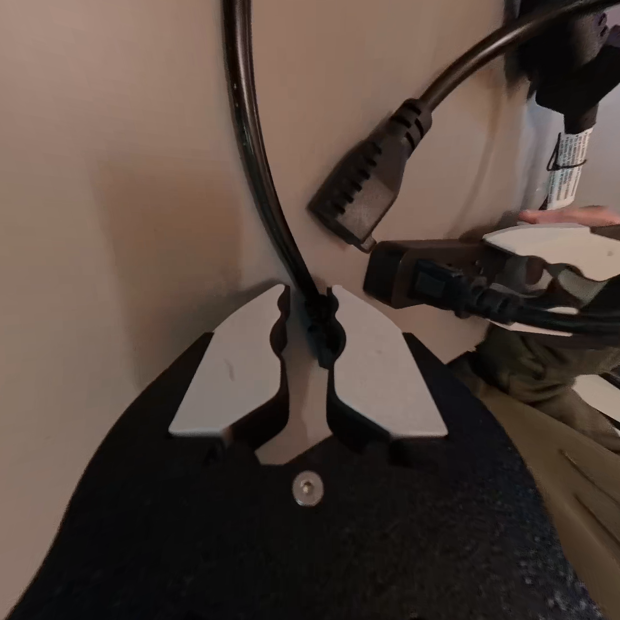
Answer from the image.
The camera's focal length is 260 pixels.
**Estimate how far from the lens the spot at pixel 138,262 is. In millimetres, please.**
About 104 mm from the camera.

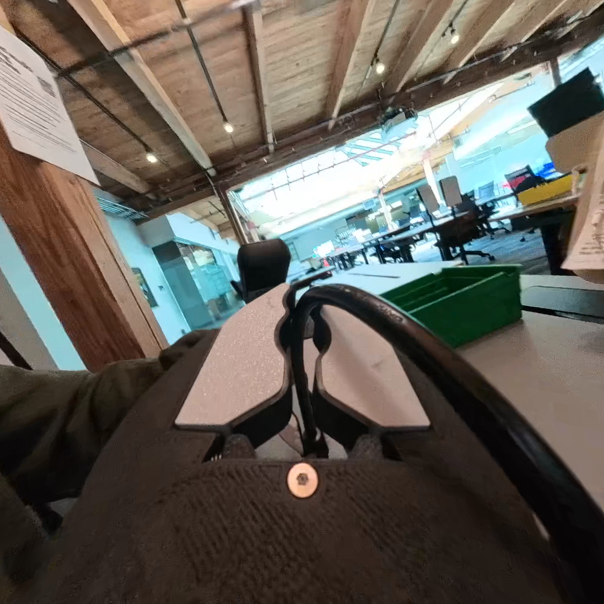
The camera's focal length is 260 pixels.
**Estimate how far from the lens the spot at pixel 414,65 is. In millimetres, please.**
About 4022 mm from the camera.

